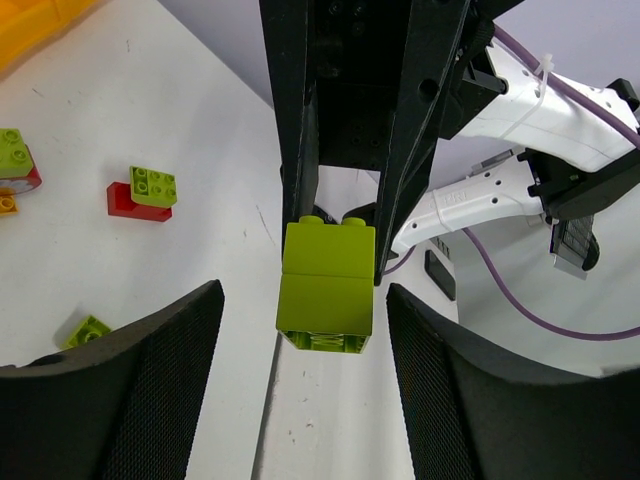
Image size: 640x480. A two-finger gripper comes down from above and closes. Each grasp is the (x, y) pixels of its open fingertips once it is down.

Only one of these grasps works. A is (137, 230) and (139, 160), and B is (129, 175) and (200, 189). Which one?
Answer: A

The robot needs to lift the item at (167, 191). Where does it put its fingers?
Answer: [[139, 161], [150, 230]]

